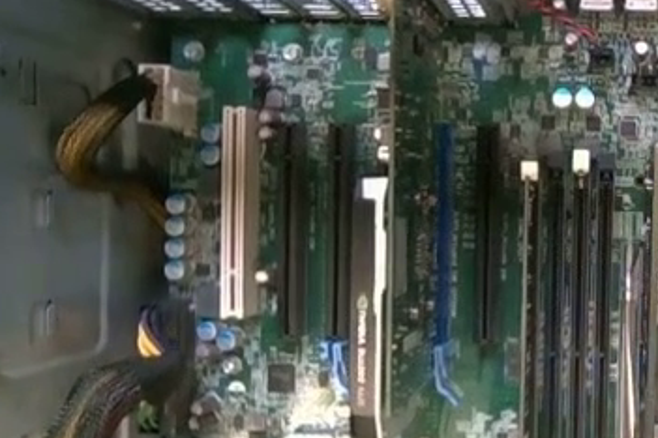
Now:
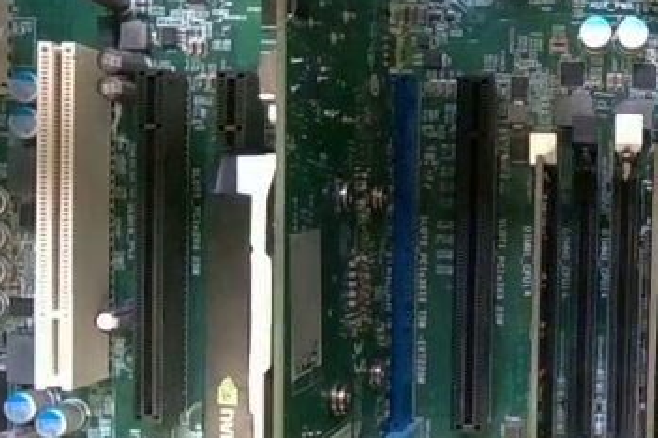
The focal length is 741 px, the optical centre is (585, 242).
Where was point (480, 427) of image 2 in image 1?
[492, 342]
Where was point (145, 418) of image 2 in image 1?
[284, 337]
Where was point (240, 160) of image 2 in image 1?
[365, 180]
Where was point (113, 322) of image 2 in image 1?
[265, 277]
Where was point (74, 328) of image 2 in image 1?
[243, 280]
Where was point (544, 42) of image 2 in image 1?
[531, 102]
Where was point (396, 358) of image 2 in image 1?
[439, 299]
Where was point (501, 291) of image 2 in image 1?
[504, 258]
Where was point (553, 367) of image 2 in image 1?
[537, 306]
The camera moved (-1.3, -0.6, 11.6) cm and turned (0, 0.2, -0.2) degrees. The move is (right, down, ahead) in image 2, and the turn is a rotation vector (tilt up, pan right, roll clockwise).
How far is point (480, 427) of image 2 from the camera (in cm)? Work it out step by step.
Same point in image 1: (492, 342)
Lens distortion: small
Corrected for the turn = (492, 342) rotated by (0, -0.2, 0.2) degrees = (489, 342)
Disparity in y = 342 - 427 = -85 px
Pixels from centre = 342 - 242 = 100 px
Depth = (focal length * move down - pixels from centre * move ahead) / disparity = (741 * (-0.6) - 100 * 11.6) / (-85) = (-444.6 - 1160) / (-85) = -1604.6 / (-85) = 18.9 cm
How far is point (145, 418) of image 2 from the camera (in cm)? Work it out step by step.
Same point in image 1: (284, 337)
Lens distortion: small
Corrected for the turn = (284, 337) rotated by (0, -0.2, 0.2) degrees = (281, 336)
Disparity in x = 281 - 145 = 136 px
Pixels from centre = 281 - 585 = -304 px
Depth = (focal length * move right - pixels from centre * move ahead) / disparity = (741 * (-1.3) - (-304) * 11.6) / 136 = (-963.3 - (-3526.4)) / 136 = 2563.1 / 136 = 18.8 cm
